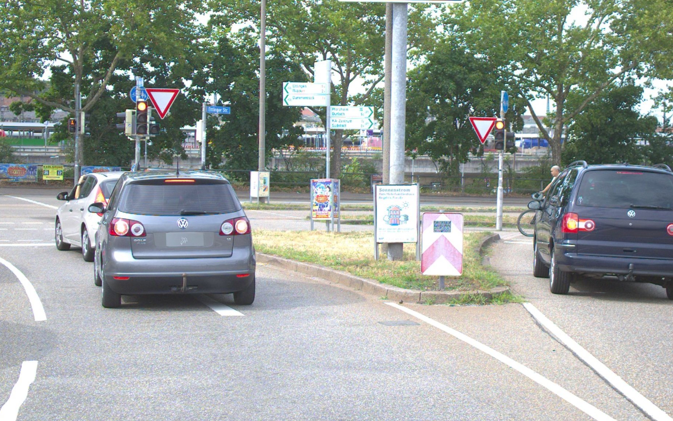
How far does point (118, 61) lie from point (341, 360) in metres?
47.6

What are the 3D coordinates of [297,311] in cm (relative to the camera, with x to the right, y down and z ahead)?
(-45, 114, 1413)

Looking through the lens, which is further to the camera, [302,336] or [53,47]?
[53,47]

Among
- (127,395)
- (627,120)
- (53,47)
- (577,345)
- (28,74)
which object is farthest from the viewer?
(627,120)

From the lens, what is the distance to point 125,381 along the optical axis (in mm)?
9587

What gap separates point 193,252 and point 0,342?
8.89ft

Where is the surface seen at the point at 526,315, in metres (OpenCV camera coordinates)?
(2.14, 1.17, 14.10)

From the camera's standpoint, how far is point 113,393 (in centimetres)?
904

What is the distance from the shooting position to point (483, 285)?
1540 centimetres

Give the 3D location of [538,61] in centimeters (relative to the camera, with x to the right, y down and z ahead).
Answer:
(959, -702, 5935)

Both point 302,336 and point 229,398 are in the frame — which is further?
point 302,336

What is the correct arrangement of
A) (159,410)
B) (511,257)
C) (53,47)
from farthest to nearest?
(53,47), (511,257), (159,410)

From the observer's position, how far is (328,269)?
1823cm

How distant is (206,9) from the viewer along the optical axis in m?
51.0

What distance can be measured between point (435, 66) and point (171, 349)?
51.4 meters

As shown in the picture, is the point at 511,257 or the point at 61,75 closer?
the point at 511,257

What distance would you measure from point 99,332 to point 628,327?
5.54 m

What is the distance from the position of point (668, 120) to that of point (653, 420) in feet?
187

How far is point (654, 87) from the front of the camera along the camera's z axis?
65461 mm

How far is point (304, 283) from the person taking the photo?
17554mm

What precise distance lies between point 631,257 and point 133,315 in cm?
612

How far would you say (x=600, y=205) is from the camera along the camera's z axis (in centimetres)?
1561

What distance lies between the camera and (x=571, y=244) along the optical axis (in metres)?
15.8
